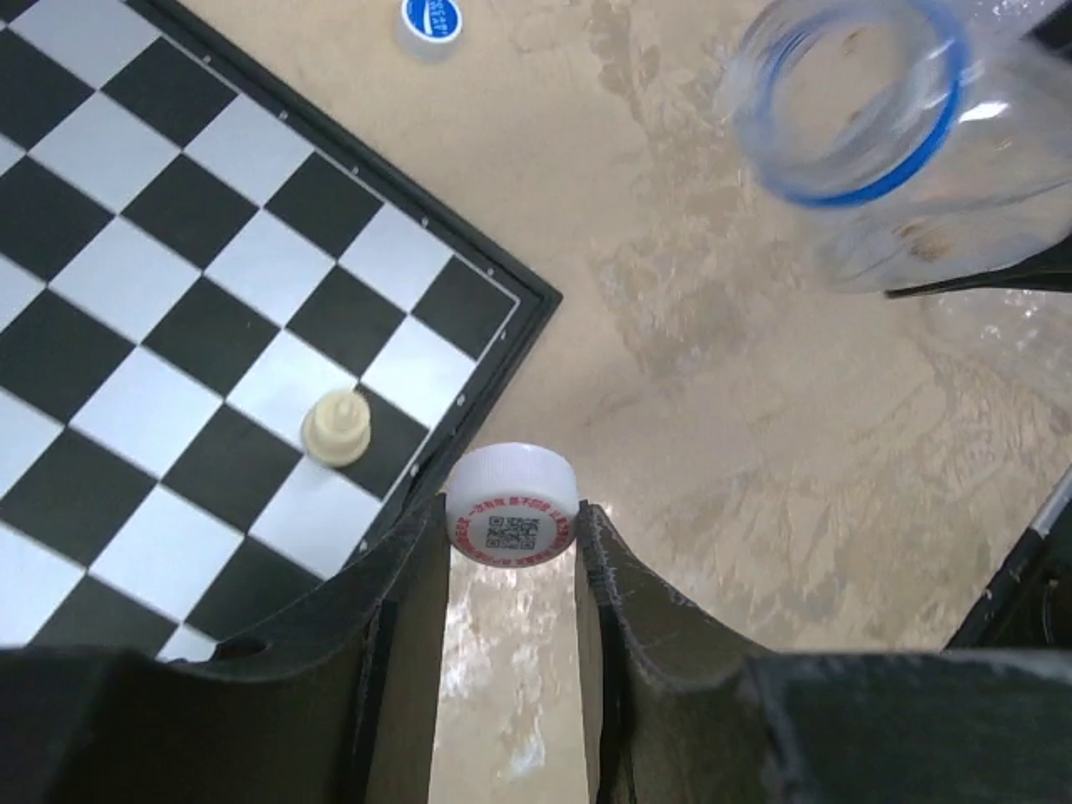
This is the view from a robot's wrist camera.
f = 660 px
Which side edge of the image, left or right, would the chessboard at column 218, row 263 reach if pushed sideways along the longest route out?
Right.
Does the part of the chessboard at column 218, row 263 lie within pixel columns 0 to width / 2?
Yes.
